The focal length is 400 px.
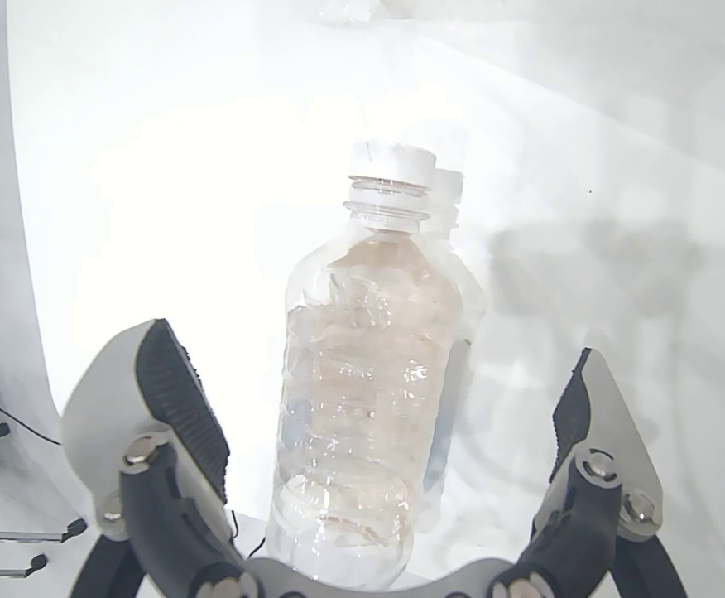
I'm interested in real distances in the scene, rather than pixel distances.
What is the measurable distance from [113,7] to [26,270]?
51.87 inches

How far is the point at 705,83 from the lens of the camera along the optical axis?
13.0 centimetres

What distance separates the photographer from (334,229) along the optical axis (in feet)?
0.620

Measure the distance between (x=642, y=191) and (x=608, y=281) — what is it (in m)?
0.035

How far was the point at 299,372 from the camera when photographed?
0.473 ft

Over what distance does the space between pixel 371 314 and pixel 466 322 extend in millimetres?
58

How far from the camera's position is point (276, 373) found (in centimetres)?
21.6

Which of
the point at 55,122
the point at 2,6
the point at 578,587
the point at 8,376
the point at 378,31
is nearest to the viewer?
the point at 578,587

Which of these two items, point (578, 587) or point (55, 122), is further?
point (55, 122)

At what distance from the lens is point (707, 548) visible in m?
0.152

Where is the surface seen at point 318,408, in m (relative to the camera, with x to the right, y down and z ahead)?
(-0.016, 0.040, 0.141)

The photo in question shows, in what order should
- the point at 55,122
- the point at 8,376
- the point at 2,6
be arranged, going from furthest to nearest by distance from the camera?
the point at 8,376, the point at 2,6, the point at 55,122

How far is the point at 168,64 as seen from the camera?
20.4cm

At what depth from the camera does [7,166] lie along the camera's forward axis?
114.9cm

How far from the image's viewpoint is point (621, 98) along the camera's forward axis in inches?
5.52

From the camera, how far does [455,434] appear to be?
185 millimetres

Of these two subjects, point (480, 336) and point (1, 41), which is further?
point (1, 41)

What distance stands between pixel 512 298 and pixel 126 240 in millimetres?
217

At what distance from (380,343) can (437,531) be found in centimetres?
12.8

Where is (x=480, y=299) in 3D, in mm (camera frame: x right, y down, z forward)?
(51, 0, 171)

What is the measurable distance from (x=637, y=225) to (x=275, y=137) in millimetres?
159

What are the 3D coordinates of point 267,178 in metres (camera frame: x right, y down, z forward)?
(-0.045, -0.058, 0.196)
